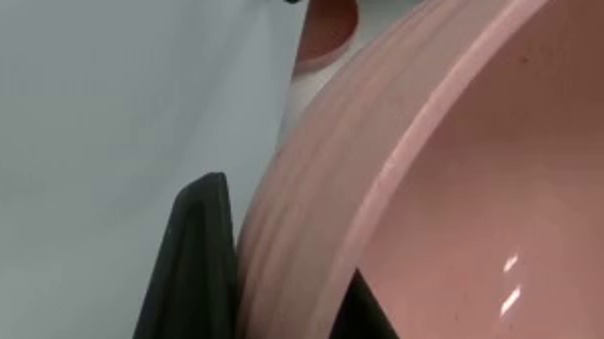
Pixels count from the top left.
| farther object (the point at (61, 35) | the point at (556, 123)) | point at (61, 35) |
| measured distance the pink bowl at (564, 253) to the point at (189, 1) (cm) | 20.1 |
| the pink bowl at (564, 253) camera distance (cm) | 16.5 |
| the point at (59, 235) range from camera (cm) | 31.9 |
